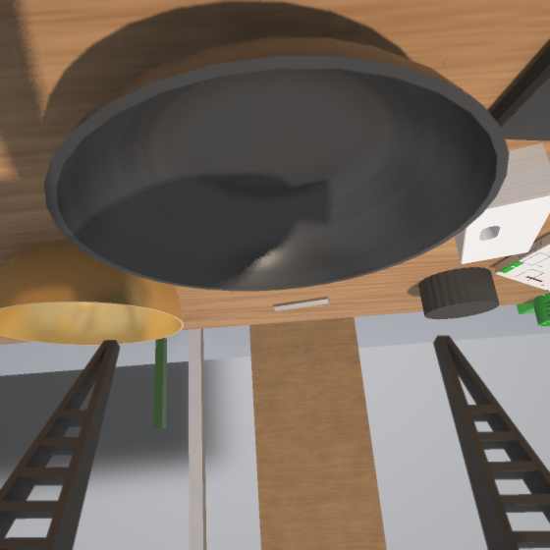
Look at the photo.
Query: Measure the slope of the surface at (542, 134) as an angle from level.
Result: ~0°
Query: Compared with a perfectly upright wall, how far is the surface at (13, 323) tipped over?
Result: ~9°
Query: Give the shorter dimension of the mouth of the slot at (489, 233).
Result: ~0.8 cm
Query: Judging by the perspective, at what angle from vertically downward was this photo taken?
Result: ~70°
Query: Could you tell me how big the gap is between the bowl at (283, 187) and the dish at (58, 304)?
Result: ~3.5 cm
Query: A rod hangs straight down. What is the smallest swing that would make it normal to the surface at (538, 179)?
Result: ~90°
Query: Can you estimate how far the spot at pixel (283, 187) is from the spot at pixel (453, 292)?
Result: ~19.6 cm
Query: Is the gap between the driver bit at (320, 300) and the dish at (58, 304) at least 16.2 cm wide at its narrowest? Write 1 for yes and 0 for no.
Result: 0
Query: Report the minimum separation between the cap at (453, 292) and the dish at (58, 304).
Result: ~19.4 cm
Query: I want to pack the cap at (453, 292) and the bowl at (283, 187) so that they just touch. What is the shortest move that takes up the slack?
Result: ~14.3 cm
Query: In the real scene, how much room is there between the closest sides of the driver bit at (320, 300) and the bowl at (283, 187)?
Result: ~15.1 cm
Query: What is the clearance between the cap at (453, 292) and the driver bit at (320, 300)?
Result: ~7.7 cm
